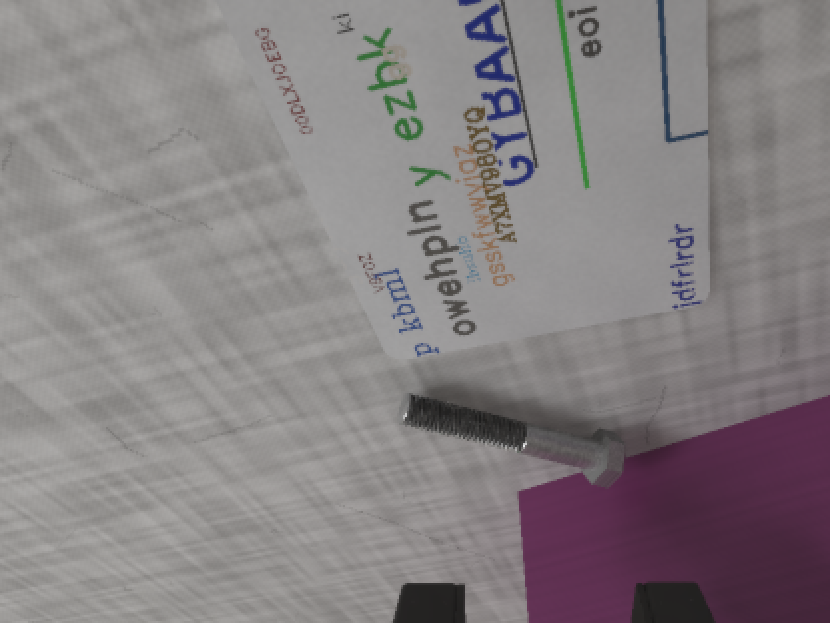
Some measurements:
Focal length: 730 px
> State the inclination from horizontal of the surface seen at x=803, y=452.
90 deg.
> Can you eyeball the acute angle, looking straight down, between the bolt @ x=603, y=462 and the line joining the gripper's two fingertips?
25 deg.
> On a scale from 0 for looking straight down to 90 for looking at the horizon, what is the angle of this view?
44 deg.
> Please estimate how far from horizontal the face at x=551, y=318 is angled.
0 deg.
